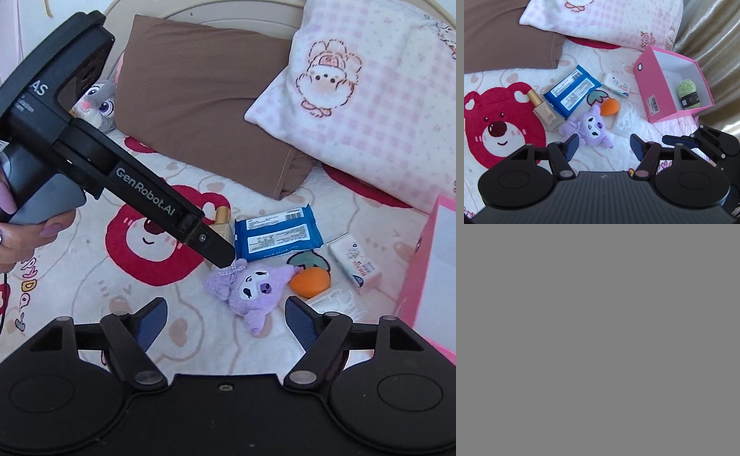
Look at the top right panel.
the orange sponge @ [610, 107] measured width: 4.9 cm.
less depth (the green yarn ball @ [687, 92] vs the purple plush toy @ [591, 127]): The purple plush toy.
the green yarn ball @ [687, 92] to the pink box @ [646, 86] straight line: 18.9 cm.
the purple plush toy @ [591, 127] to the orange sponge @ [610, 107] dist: 7.2 cm.
